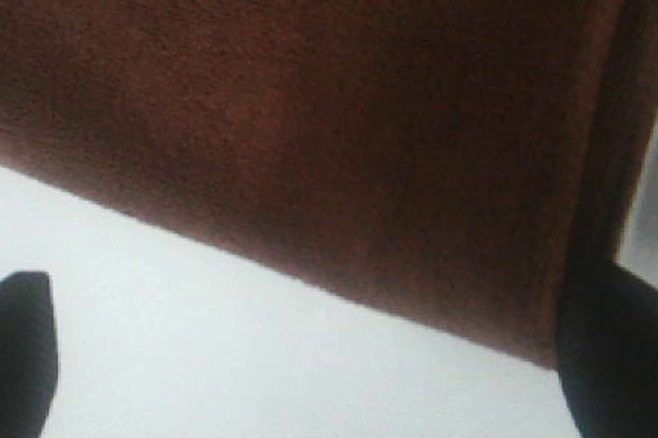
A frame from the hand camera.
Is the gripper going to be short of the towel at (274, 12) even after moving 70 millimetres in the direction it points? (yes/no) No
